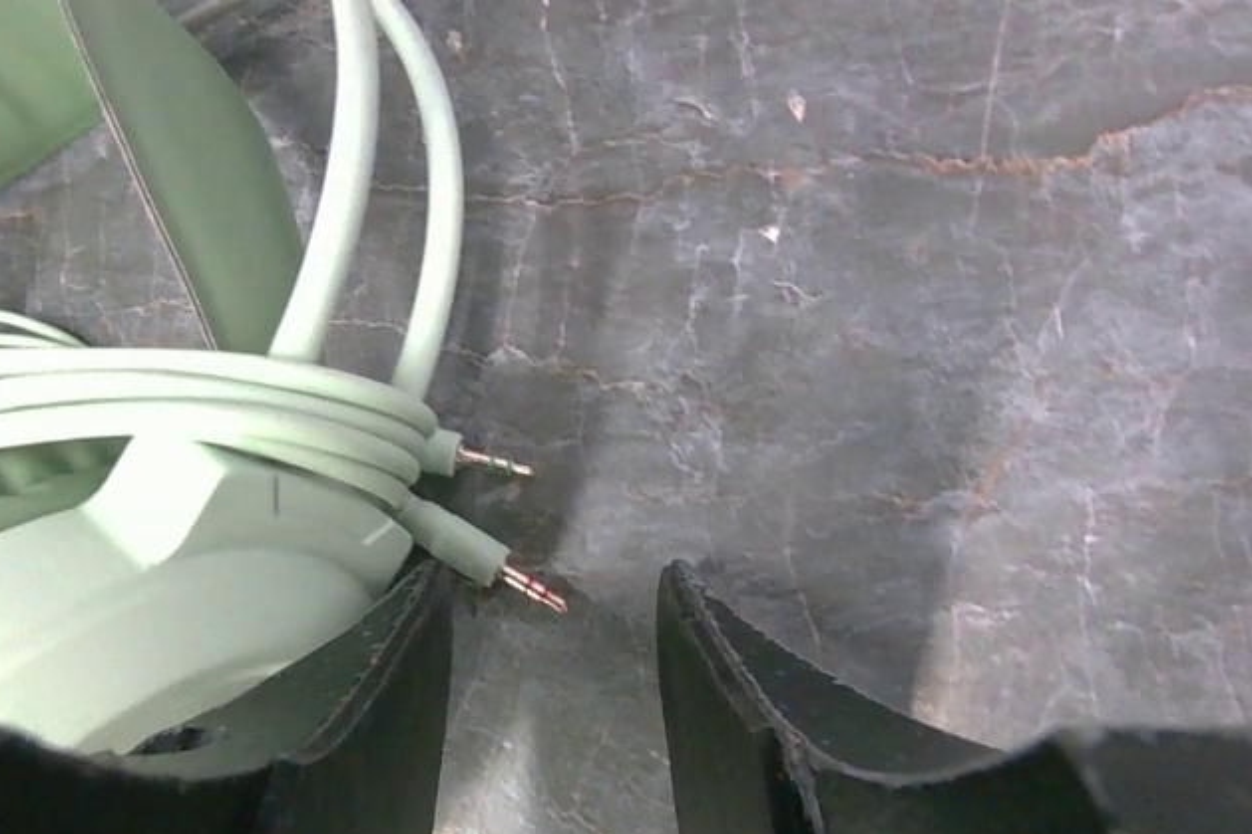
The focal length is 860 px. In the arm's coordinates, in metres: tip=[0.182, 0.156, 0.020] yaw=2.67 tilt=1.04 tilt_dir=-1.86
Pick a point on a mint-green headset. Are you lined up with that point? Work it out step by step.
Mint-green headset: at (160, 522)
Spot straight below the gripper: (574, 578)
Gap right in the picture ≈ -0.032 m
Gap up in the picture ≈ 0.006 m
Picture right, in the arm's axes = (cos(yaw), sin(yaw)) = (cos(2.67), sin(2.67)) = (-0.891, 0.454)
Picture up, in the arm's axes = (-sin(yaw), cos(yaw)) = (-0.454, -0.891)
Move = gap right × picture right + gap up × picture up = -0.032 × (-0.891, 0.454) + 0.006 × (-0.454, -0.891) = (0.026, -0.020) m
New position = tip + move = (0.182, 0.156) + (0.026, -0.020) = (0.208, 0.136) m
Distance to move = √(0.026² + (-0.020)²) = 0.033 m
Lined up (within 0.02 m)? 0.033 ≥ 0.02, so no
